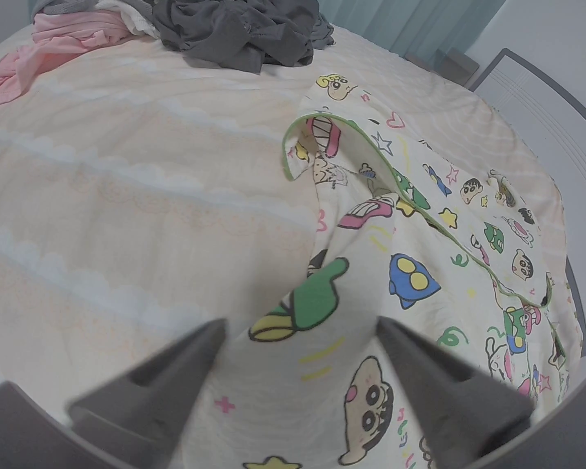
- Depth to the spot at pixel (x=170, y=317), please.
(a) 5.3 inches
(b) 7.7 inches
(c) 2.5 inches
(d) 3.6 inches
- d
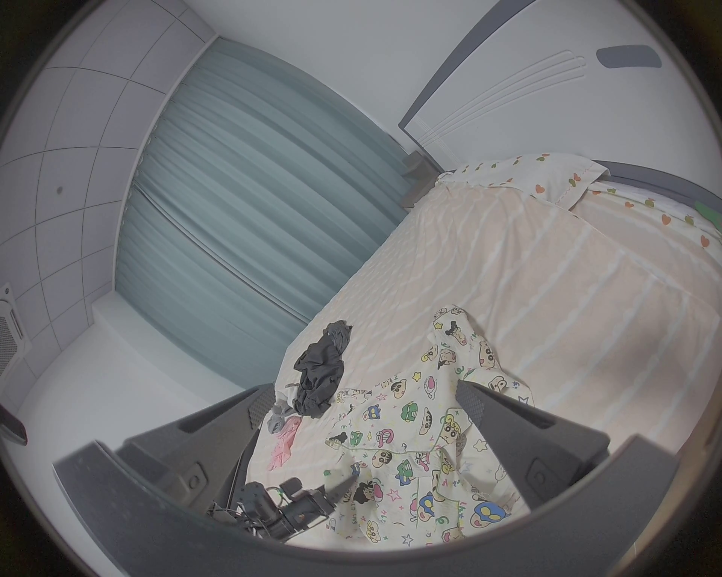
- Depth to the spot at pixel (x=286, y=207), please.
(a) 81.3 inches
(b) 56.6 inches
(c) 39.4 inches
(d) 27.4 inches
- b
